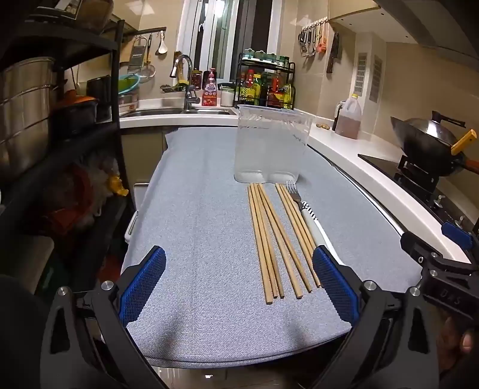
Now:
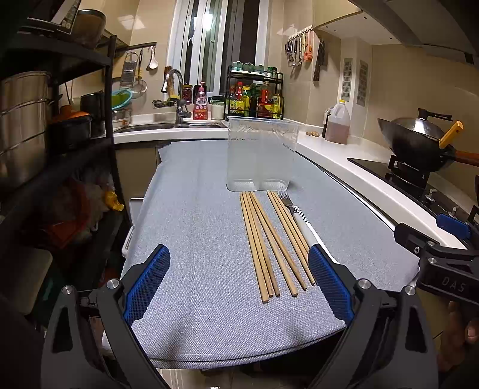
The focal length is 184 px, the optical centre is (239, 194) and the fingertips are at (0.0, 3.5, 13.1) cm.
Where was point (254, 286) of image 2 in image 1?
[259, 286]
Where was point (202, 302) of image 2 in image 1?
[204, 301]
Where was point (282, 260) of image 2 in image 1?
[288, 259]
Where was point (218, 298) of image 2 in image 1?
[221, 297]
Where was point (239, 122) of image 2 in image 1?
[250, 110]
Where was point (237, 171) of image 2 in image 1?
[245, 162]
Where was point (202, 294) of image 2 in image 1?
[205, 292]
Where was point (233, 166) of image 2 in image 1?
[242, 156]
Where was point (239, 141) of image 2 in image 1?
[249, 130]
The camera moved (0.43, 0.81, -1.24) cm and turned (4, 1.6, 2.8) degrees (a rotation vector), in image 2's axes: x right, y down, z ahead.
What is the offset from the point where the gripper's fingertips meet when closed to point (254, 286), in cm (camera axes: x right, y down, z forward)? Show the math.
Same point in image 1: (259, 286)
Lens distortion: small
Without the rotation = (259, 286) rotated by (-4, -1.6, -2.8) degrees = (259, 301)
Shift in y = 301 - 286 = 15 px
Pixels from centre = 301 - 194 = 107 px
Depth = (focal length × move down - pixels from centre × move ahead) / shift = (184 × 0.81 - 107 × (-1.24)) / 15 = (149.04 - (-132.68)) / 15 = 281.72 / 15 = 18.8 cm
Right of the camera ≈ 1.7 cm
Down from the camera ≈ 10.3 cm
From the fingertips = (right, down, depth) - fingertips = (1.7, 10.3, 18.8) - (0.0, 3.5, 13.1) = (1.7, 6.8, 5.7) cm
Is that point where the fingertips would close? no
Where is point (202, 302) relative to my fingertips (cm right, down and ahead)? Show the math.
Same point in image 1: (204, 301)
Lens distortion: large, but it has little effect on this depth
Without the rotation = (204, 301) rotated by (-4, -1.6, -2.8) degrees = (203, 321)
Shift in y = 321 - 302 = 19 px
Pixels from centre = 321 - 194 = 127 px
Depth = (focal length × move down - pixels from centre × move ahead) / shift = (184 × 0.81 - 127 × (-1.24)) / 19 = (149.04 - (-157.48)) / 19 = 306.52 / 19 = 16.1 cm
Right of the camera ≈ -3.8 cm
Down from the camera ≈ 11.0 cm
From the fingertips = (right, down, depth) - fingertips = (-3.8, 11.0, 16.1) - (0.0, 3.5, 13.1) = (-3.8, 7.5, 3.0) cm
Is that point where the fingertips would close? no
